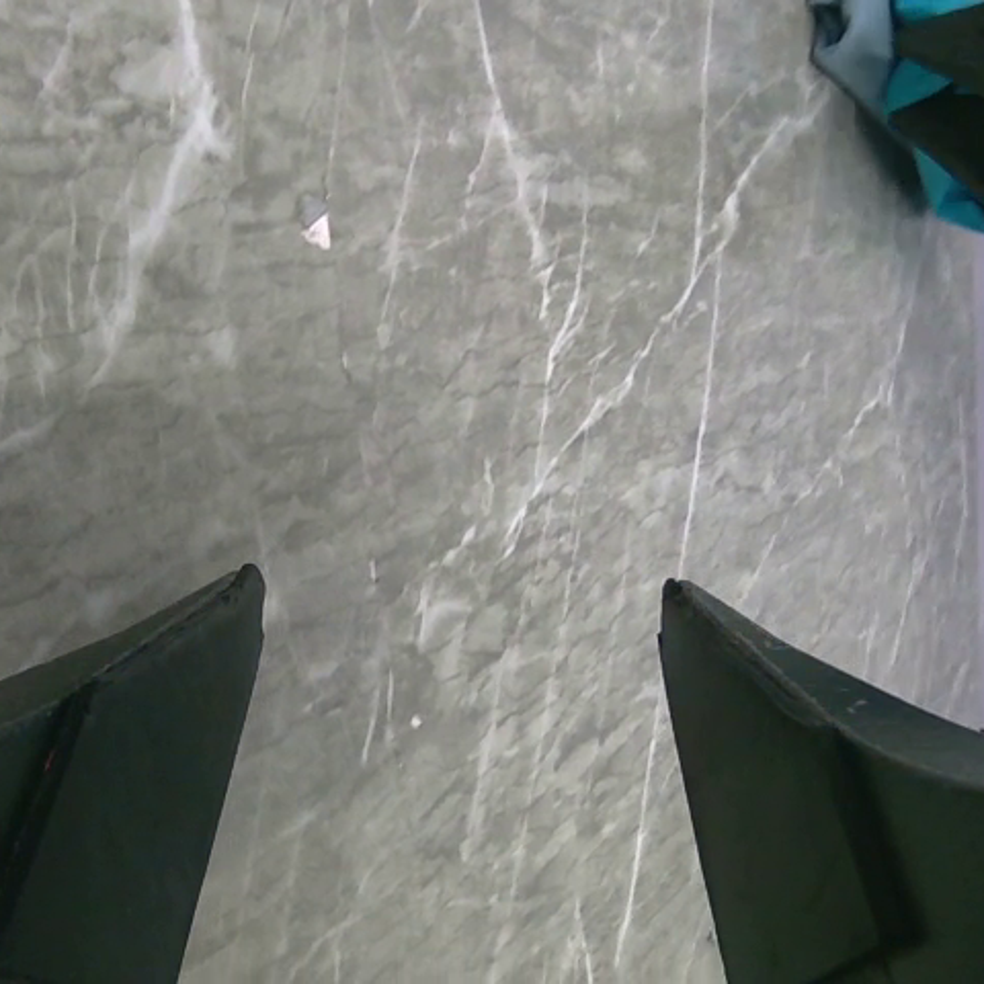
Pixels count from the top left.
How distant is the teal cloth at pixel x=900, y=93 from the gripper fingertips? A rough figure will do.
444 mm
